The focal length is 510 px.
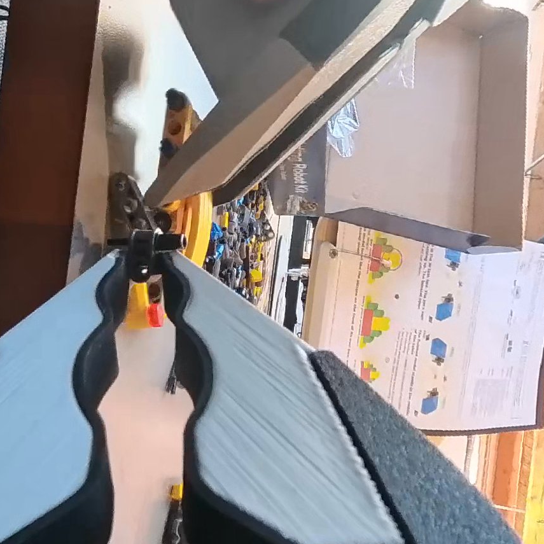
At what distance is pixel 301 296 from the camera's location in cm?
94.7

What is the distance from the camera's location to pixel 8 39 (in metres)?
0.153

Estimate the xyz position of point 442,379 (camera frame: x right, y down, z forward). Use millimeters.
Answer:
(227, 155, 782)

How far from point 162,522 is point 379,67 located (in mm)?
252

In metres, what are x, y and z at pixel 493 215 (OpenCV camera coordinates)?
(0.264, -0.066, 0.734)

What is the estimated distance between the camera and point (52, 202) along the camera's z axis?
0.146 meters

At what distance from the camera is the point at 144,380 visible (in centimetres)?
22.4

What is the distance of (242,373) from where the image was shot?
9.2 centimetres

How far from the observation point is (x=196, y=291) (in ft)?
0.376

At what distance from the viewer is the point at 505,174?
74.1 cm

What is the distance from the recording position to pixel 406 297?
75.2cm

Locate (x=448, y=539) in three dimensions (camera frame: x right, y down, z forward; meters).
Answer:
(0.022, 0.034, 0.070)

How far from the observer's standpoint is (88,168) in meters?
0.154
